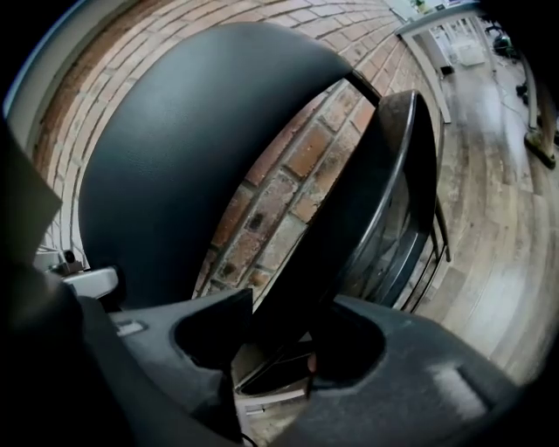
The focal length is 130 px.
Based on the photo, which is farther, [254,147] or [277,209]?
[277,209]

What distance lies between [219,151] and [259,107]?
76 mm

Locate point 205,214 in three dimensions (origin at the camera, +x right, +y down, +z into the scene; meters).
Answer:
(-0.099, -0.013, 0.158)

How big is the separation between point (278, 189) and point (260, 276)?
17.1cm

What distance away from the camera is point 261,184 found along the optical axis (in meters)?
0.211

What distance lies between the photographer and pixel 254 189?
8.24 inches

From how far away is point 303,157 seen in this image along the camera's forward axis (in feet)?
0.722

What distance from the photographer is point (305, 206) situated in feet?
0.811

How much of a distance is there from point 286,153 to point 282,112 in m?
0.068

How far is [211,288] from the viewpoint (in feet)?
0.752

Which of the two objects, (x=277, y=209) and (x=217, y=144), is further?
(x=277, y=209)

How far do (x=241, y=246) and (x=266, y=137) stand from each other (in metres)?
0.177

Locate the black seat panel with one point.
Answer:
(368,202)

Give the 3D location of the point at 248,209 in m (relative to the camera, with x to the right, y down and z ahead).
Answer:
(-0.056, -0.023, 0.215)

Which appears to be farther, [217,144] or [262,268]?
[262,268]

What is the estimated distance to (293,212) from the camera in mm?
242

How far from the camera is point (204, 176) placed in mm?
142

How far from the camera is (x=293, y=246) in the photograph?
0.263 metres
